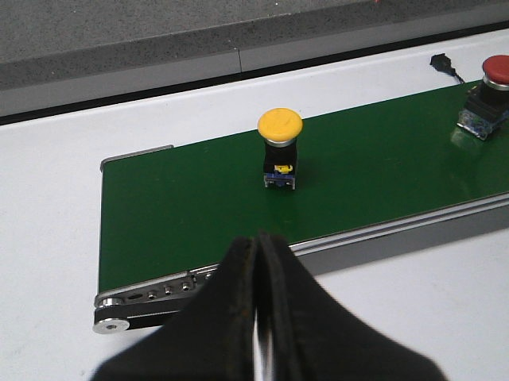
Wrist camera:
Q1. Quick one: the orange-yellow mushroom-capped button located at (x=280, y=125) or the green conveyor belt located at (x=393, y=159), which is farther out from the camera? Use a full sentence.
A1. Of the two, the green conveyor belt located at (x=393, y=159) and the orange-yellow mushroom-capped button located at (x=280, y=125), the farther is the green conveyor belt.

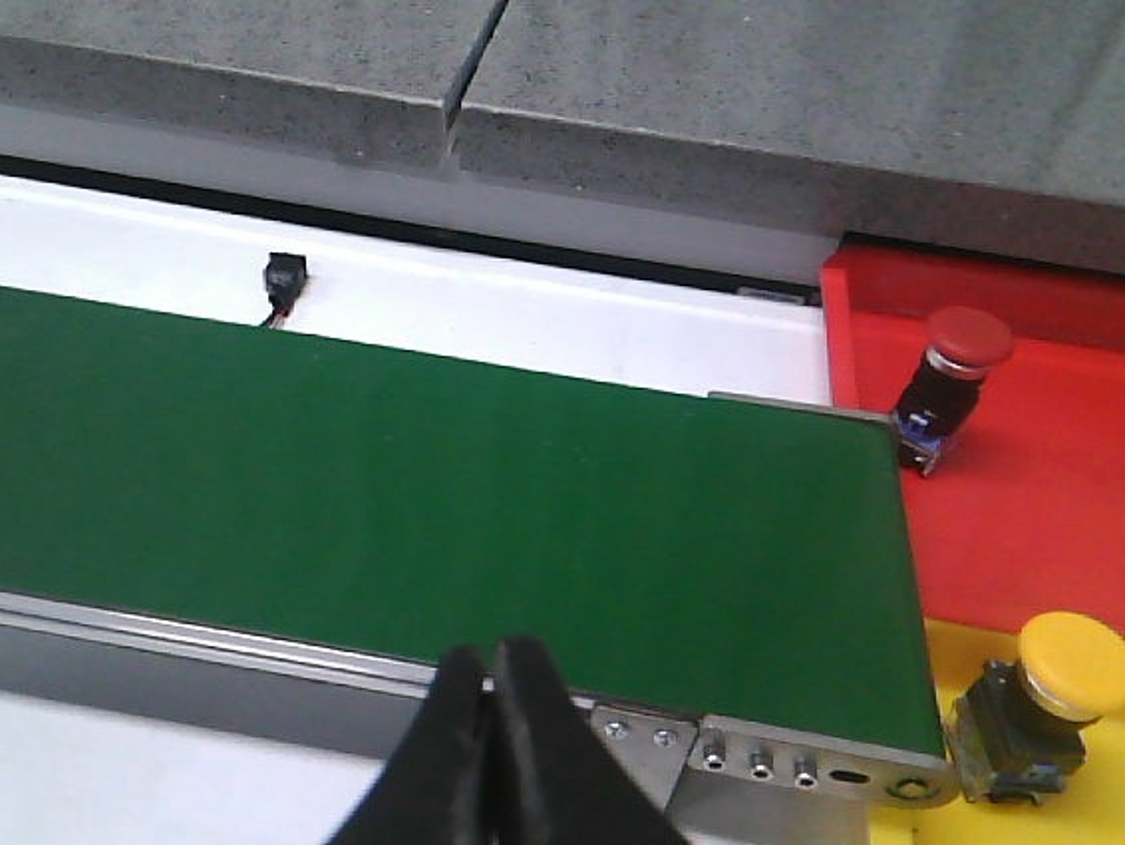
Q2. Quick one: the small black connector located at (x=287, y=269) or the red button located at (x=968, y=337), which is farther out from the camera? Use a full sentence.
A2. Of the two, the red button located at (x=968, y=337) and the small black connector located at (x=287, y=269), the farther is the small black connector.

